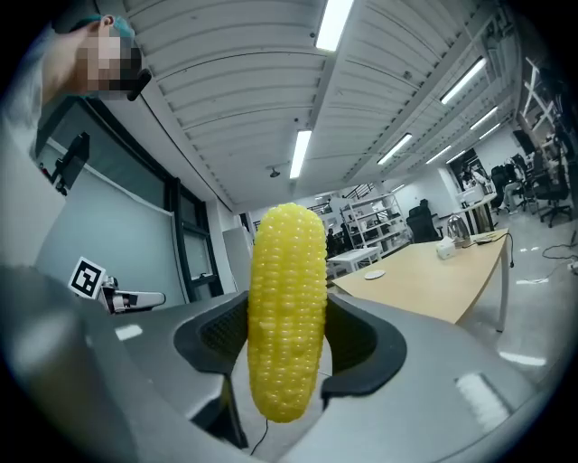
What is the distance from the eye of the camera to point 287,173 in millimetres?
3127

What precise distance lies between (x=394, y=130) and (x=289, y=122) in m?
2.24

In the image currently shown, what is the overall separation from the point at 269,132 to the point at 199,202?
191.1 centimetres

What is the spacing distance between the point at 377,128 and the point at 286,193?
113.89 inches

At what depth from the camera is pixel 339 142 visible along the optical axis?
8.137 feet

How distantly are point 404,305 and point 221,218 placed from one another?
298.5 centimetres

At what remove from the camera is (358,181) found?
434.3 centimetres

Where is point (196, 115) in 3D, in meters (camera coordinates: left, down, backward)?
(1.108, -1.296, -1.167)

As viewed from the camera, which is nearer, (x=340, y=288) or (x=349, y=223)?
(x=340, y=288)

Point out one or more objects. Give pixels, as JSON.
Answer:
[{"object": "corn cob", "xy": [287, 262]}]

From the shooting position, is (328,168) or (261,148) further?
(328,168)

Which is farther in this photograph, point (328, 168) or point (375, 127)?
point (328, 168)

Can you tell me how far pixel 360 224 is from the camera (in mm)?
3613

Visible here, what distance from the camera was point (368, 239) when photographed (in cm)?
415.1

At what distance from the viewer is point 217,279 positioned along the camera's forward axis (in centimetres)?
222.8

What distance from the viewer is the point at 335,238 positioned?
5086 mm

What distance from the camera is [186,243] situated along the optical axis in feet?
5.59

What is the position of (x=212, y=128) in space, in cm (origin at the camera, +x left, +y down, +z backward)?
(101.7, -126.1, -144.2)
